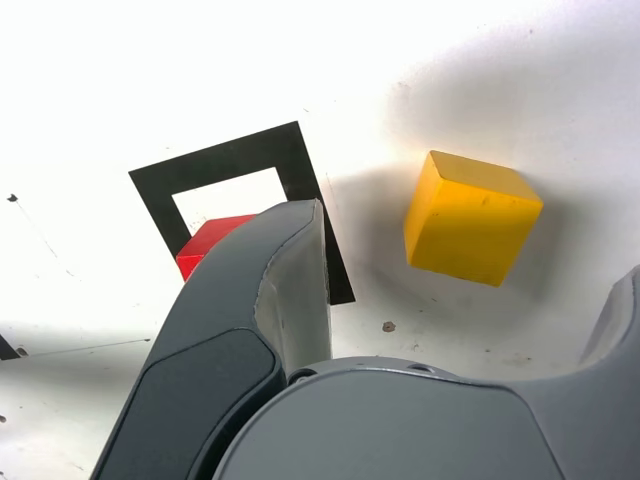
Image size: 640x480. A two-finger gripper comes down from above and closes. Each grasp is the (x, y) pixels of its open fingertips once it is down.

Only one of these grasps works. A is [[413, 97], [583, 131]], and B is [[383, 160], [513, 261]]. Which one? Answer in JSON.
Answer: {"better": "B", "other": "misses"}

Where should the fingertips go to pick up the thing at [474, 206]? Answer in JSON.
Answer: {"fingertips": [[413, 272], [494, 119]]}

